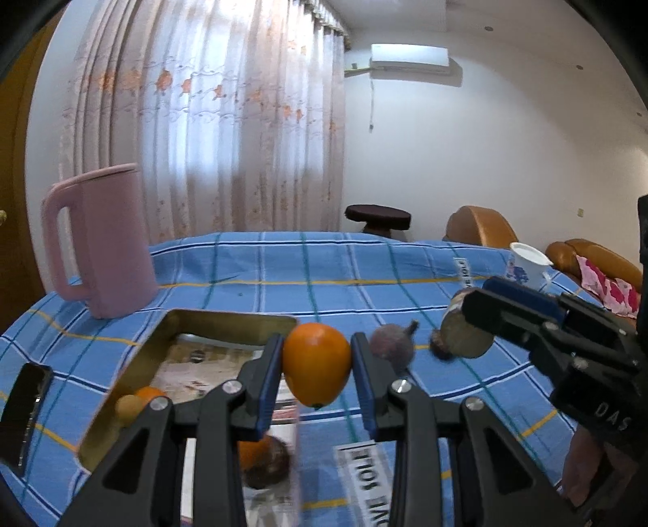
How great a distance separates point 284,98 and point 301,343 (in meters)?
1.752

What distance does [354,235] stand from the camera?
452 mm

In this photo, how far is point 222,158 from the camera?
1119mm

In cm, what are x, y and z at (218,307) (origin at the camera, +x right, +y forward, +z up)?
(-13.8, 32.8, -4.2)

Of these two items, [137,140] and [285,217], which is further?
[285,217]

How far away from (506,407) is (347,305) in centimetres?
25.1

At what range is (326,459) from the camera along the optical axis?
14.8 cm

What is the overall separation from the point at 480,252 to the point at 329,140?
6.690ft

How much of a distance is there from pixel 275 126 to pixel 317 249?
4.421 feet

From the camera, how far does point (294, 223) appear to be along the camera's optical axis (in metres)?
1.906

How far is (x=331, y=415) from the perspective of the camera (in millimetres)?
186

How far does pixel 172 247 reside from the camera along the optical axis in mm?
406

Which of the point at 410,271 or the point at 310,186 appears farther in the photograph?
the point at 310,186

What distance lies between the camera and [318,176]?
2037 millimetres

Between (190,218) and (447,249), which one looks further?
(190,218)

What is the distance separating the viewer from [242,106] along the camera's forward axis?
111.7cm

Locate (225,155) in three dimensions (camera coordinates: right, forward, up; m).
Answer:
(-0.481, 1.124, 0.642)

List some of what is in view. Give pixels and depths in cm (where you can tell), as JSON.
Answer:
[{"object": "small tan fruit", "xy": [128, 406]}, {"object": "stool", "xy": [378, 215], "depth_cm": 198.9}, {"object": "pink jug", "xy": [101, 243]}, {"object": "small purple-brown fruit", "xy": [392, 348], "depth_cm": 21.8}, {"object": "dark phone", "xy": [24, 414]}, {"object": "gold tin", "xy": [227, 318], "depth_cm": 24.2}]
